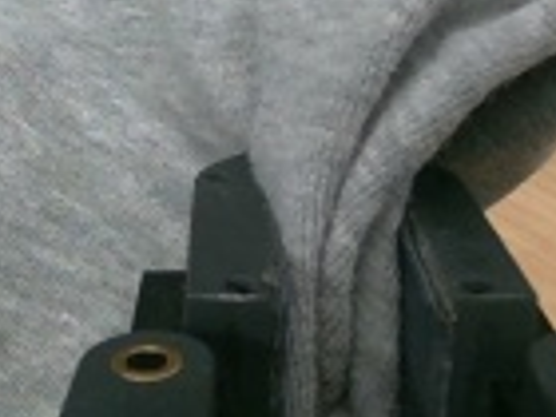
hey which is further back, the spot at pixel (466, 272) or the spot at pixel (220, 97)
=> spot at pixel (220, 97)
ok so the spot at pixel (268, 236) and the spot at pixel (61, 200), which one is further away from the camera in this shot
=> spot at pixel (61, 200)
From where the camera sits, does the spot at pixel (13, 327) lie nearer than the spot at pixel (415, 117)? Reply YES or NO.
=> NO
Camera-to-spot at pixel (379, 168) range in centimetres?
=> 9.2
